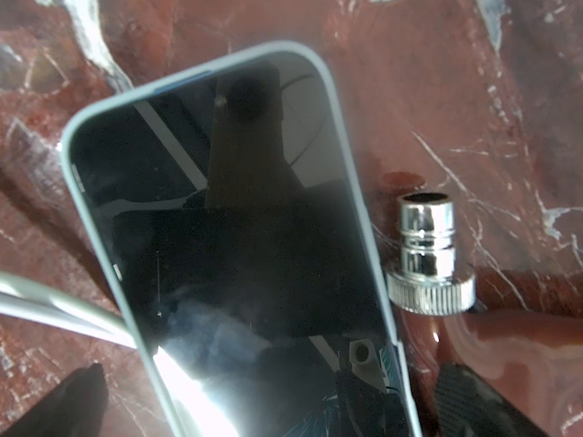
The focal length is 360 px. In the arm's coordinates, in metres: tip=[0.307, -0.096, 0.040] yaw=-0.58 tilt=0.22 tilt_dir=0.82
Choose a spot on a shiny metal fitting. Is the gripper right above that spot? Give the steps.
Shiny metal fitting: pixel (425, 253)
Where the gripper would land: (268, 344)
Offset right in the picture ~ 0.043 m
Offset up in the picture ~ 0.028 m
Picture right, in the arm's axes = (cos(yaw), sin(yaw)) = (cos(-0.58), sin(-0.58)) = (0.836, -0.548)
Picture up, in the arm's axes = (-sin(yaw), cos(yaw)) = (0.548, 0.836)
Move = offset right * picture right + offset up * picture up = 0.043 * (0.836, -0.548) + 0.028 * (0.548, 0.836) = (0.051, 0.000) m
Goal = tip + move = (0.307, -0.096) + (0.051, 0.000) = (0.358, -0.096) m
Distance to move = sqrt(0.051**2 + 0.000**2) = 0.051 m
Lined up (within 0.02 m)? 0.051 >= 0.02, so no
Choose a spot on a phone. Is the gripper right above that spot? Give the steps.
Phone: pixel (245, 258)
Where the gripper would land: (268, 344)
Offset right in the picture ~ -0.005 m
Offset up in the picture ~ 0.026 m
Picture right, in the arm's axes = (cos(yaw), sin(yaw)) = (cos(-0.58), sin(-0.58)) = (0.836, -0.548)
Picture up, in the arm's axes = (-sin(yaw), cos(yaw)) = (0.548, 0.836)
Move = offset right * picture right + offset up * picture up = -0.005 * (0.836, -0.548) + 0.026 * (0.548, 0.836) = (0.010, 0.024) m
Goal = tip + move = (0.307, -0.096) + (0.010, 0.024) = (0.317, -0.072) m
Distance to move = sqrt(0.010**2 + 0.024**2) = 0.026 m
Lined up (within 0.02 m)? 0.026 >= 0.02, so no
